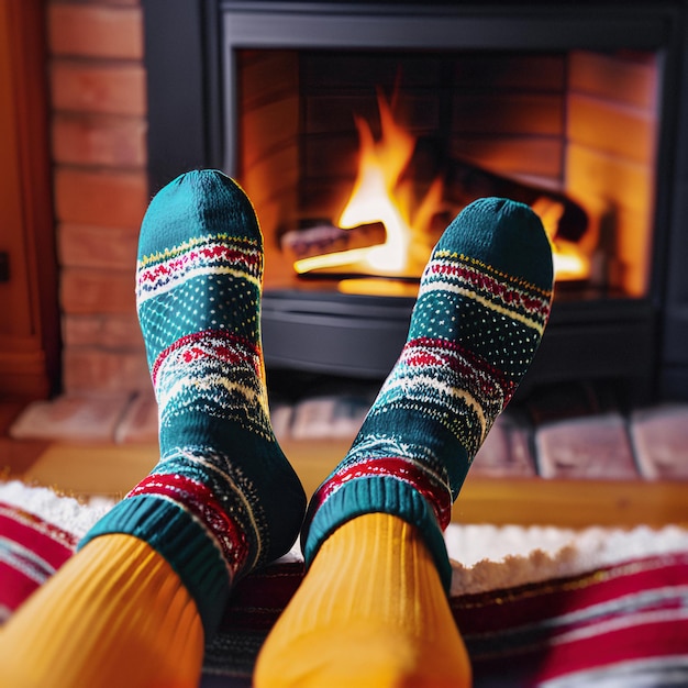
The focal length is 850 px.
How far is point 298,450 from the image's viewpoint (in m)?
1.33

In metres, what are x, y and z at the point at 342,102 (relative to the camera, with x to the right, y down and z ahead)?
(0.00, -0.39, 1.39)

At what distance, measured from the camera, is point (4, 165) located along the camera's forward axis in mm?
1395

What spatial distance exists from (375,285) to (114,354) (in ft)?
1.60

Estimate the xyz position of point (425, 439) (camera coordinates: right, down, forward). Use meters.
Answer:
(0.08, 0.09, 0.79)

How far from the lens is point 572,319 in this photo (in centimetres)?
136

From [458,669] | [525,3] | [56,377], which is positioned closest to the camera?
[458,669]

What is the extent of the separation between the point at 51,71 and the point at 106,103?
104mm

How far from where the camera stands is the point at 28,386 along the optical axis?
1.50 m

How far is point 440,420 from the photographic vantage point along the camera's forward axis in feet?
2.70

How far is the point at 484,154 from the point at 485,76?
0.13 metres

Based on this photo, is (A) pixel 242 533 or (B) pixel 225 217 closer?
(A) pixel 242 533

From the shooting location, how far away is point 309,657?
0.47m

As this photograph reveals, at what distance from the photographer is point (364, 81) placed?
4.50 feet

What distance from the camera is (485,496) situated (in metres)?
1.20

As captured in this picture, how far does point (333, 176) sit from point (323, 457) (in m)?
0.48

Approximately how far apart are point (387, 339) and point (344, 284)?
0.13 m

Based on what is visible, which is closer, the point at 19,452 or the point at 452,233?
the point at 452,233

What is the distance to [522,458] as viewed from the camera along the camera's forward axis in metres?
1.30

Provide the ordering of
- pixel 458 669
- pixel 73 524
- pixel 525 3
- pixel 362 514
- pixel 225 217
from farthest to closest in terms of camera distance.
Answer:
pixel 525 3 > pixel 225 217 > pixel 73 524 > pixel 362 514 > pixel 458 669

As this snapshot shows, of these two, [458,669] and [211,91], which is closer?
[458,669]

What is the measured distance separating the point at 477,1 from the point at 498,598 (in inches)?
36.2

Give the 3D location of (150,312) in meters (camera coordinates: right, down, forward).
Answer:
(-0.23, -0.04, 0.99)
